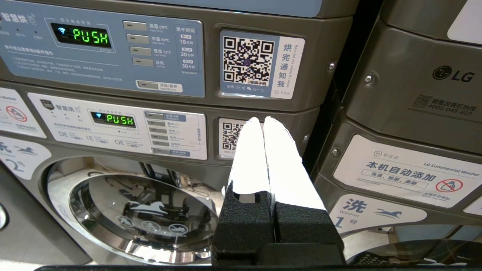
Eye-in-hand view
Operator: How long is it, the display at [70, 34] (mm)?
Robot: Somewhere around 66mm.
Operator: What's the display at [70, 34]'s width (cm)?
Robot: The display at [70, 34]: about 2.2cm.
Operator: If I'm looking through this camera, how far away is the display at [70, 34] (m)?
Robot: It's about 0.290m away.
